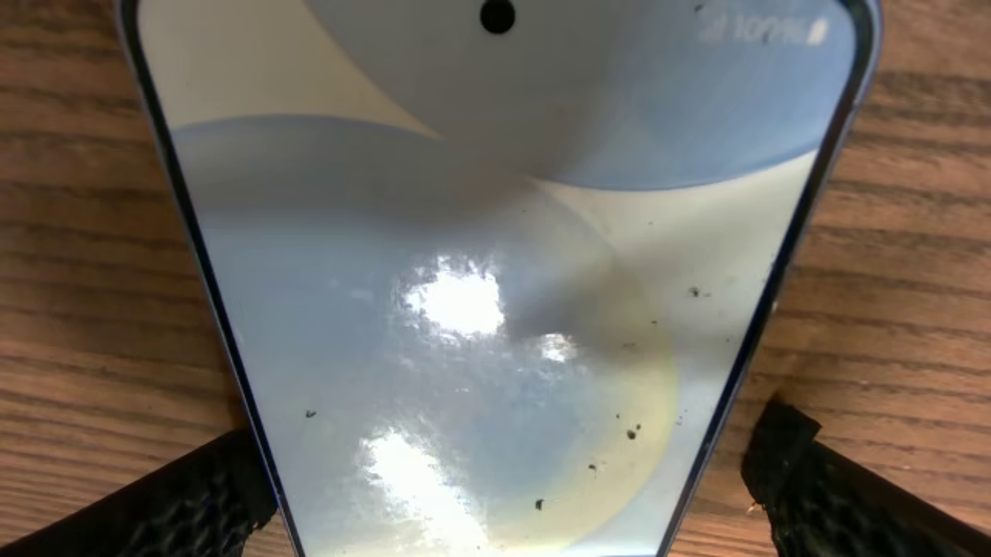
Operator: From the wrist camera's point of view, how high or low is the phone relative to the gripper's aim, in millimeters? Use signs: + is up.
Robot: 55
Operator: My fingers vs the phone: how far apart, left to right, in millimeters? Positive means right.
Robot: 1
